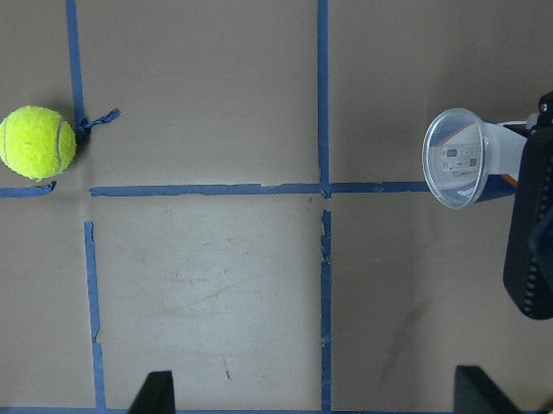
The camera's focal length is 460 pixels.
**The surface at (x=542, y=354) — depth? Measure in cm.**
Approximately 46.1 centimeters.

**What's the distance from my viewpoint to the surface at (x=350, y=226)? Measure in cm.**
Approximately 45.4 centimeters.

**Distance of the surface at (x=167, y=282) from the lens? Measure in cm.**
Approximately 47.0 centimeters.

